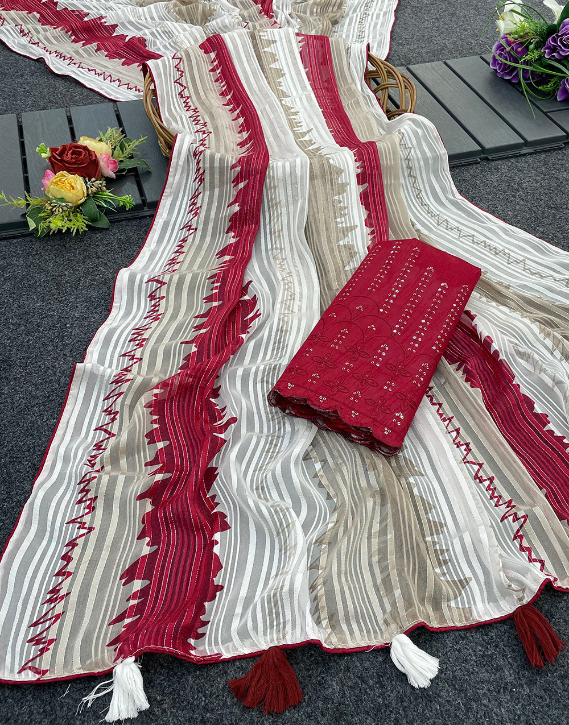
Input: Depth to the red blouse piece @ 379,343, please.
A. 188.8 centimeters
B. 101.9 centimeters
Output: B. 101.9 centimeters
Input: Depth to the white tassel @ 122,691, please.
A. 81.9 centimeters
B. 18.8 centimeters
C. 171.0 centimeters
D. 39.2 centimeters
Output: A. 81.9 centimeters
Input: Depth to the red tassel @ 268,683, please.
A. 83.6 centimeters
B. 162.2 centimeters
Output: A. 83.6 centimeters
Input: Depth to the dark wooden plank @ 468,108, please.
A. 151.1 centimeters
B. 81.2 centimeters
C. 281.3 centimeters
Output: A. 151.1 centimeters
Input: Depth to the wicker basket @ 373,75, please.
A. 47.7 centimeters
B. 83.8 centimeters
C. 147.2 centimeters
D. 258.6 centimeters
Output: C. 147.2 centimeters
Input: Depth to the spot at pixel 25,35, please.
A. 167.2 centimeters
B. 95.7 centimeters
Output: A. 167.2 centimeters
